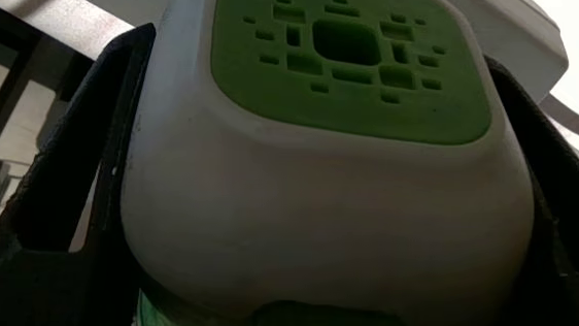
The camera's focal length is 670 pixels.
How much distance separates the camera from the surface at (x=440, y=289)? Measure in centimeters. That's 7.8 centimeters.
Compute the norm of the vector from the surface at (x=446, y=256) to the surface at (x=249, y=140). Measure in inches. ~1.0 inches
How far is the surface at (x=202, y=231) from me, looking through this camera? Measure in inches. About 2.9 inches.
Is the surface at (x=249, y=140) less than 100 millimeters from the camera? Yes
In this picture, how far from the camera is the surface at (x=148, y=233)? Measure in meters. 0.077 meters from the camera.
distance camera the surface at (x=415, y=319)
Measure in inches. The camera is 3.2 inches from the surface at (x=415, y=319).
